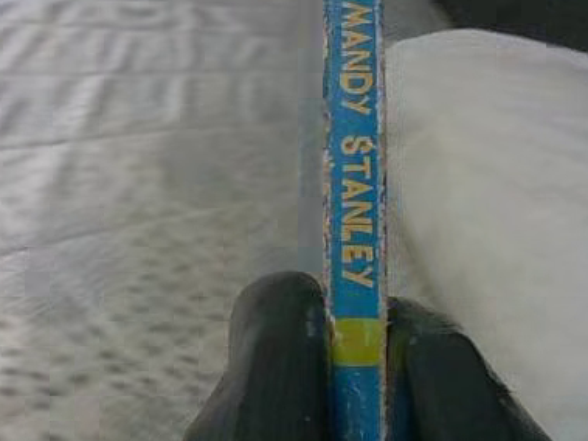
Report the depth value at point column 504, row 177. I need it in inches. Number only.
17.3

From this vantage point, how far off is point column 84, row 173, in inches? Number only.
17.6

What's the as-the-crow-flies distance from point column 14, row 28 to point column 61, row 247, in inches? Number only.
12.4

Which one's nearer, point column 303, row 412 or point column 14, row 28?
point column 303, row 412

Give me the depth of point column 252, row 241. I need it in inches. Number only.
17.9

